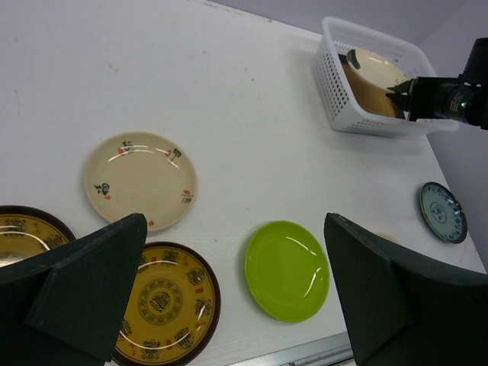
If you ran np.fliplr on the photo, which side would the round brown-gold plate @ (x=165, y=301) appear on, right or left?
right

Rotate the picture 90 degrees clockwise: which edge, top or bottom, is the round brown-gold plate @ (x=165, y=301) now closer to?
top

